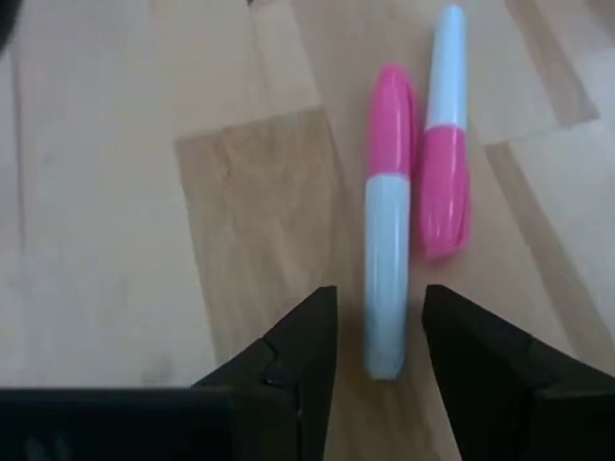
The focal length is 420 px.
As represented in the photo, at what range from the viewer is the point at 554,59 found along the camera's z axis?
12.9 cm

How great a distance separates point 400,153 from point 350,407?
66 millimetres

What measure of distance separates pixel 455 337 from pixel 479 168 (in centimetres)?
5.6

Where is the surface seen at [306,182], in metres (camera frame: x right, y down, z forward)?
(0.000, -0.013, 0.117)

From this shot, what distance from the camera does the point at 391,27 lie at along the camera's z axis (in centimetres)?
13.4

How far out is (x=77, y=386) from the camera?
10.2 cm

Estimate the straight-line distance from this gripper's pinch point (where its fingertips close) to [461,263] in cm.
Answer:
2.4

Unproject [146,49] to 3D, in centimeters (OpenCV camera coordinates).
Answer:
(-4.9, -5.6, 13.3)

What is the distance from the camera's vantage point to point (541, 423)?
5.3 cm

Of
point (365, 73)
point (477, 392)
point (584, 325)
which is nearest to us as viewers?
point (477, 392)

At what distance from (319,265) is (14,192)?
0.084 meters

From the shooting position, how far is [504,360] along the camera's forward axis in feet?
0.208

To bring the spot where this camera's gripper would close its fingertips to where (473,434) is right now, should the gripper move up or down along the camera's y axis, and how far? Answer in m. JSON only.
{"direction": "down", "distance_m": 0.019}

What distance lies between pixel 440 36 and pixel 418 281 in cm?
7.7

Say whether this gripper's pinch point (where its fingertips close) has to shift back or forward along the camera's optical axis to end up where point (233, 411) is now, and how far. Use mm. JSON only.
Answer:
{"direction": "back", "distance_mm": 72}

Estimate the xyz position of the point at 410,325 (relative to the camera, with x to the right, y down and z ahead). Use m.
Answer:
(0.027, 0.024, 0.104)

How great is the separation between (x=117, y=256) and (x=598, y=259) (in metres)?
0.130

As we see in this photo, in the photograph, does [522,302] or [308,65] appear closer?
[522,302]

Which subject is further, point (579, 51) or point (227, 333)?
point (579, 51)

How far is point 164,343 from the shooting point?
10.5 cm

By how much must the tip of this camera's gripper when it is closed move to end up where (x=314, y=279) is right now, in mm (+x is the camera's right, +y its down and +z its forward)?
(-19, -7, 0)

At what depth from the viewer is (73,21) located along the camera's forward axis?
0.136 metres

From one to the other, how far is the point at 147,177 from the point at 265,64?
0.161 ft

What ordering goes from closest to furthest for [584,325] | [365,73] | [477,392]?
[477,392] < [584,325] < [365,73]

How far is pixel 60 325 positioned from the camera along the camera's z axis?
107 mm

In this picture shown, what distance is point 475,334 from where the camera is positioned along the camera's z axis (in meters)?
0.074
